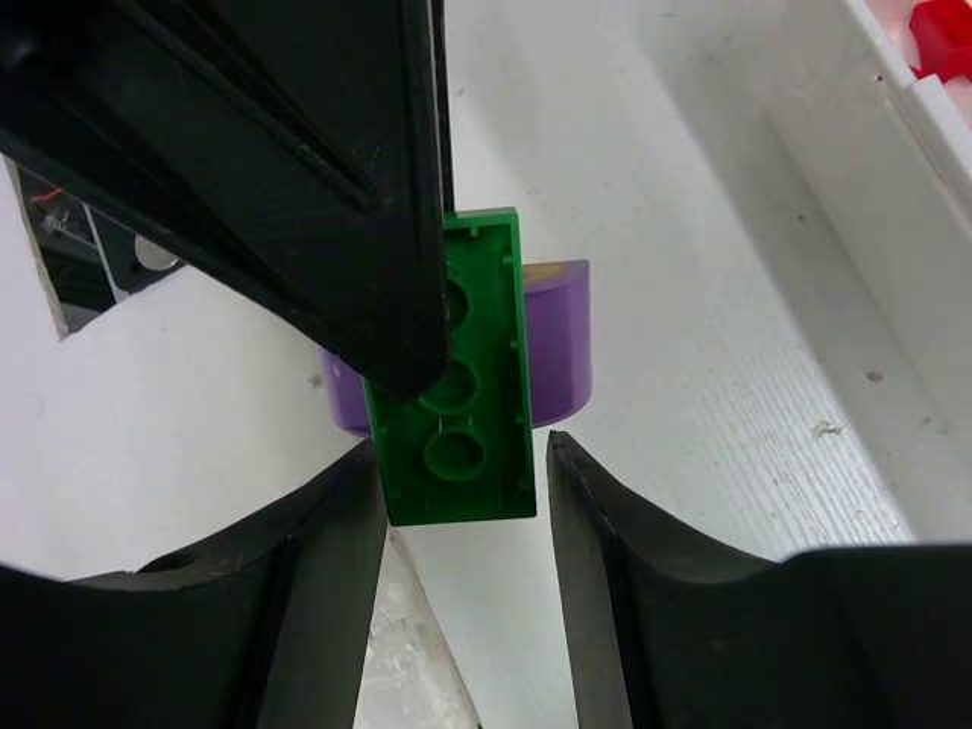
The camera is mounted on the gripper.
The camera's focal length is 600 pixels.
<question>whats the distance gripper tips -> the green brick located at x=473, y=441
Answer in a sentence.</question>
<answer>I estimate 25 mm.</answer>
